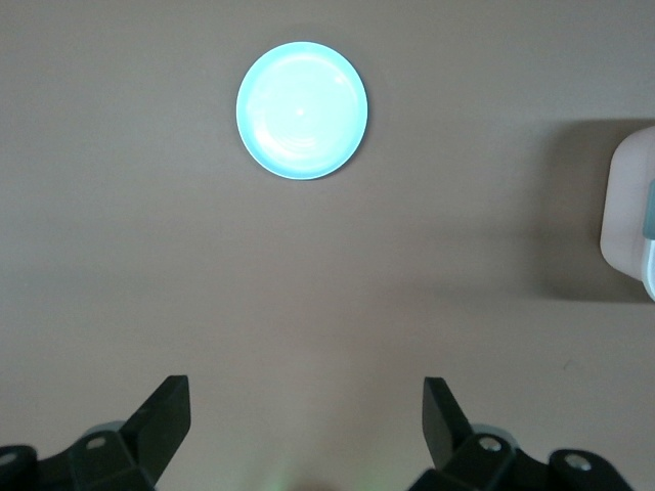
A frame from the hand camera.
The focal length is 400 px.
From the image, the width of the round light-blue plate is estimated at 187 millimetres.
